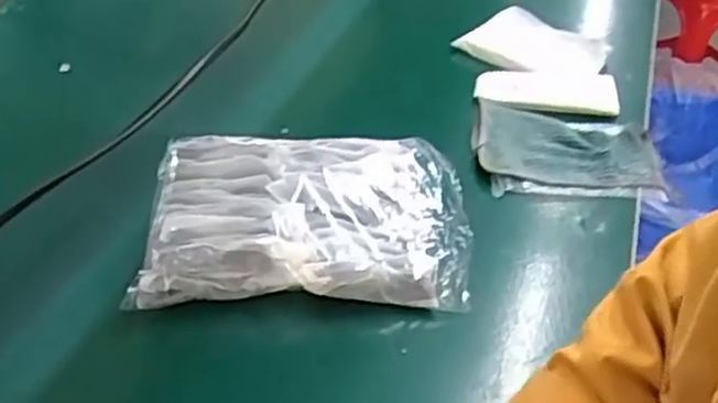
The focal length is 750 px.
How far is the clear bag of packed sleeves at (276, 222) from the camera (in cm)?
76.1
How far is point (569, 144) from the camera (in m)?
0.910
